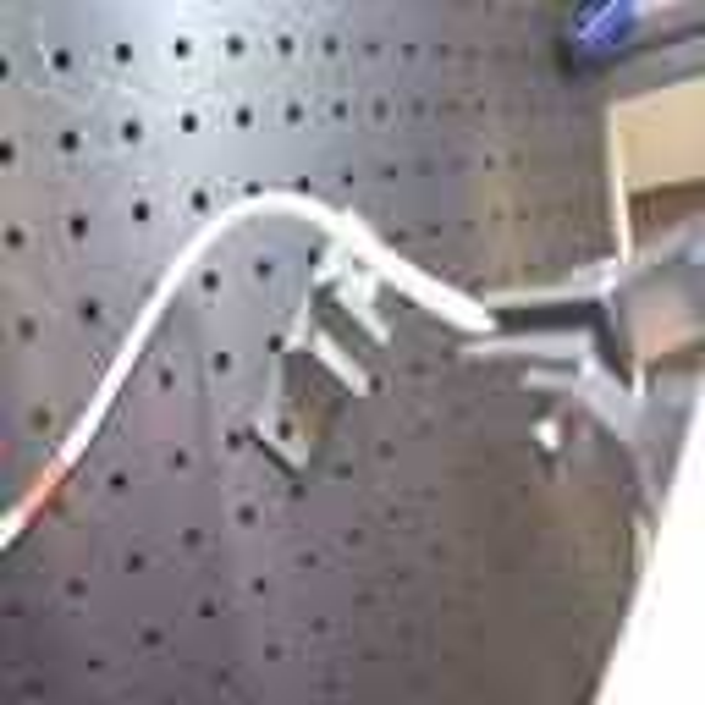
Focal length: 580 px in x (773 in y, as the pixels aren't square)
(1) How far are point <129, 366> and the fixture @ <327, 360> from each other? Answer in inches. It may not be in the frame, in which case answer "N/A".
Solution: 3.0
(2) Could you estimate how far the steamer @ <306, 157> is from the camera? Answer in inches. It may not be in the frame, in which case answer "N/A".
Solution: N/A
(3) What's the 3D distance point <399, 537> to point <134, 360>? Answer in inches.
Solution: 5.7
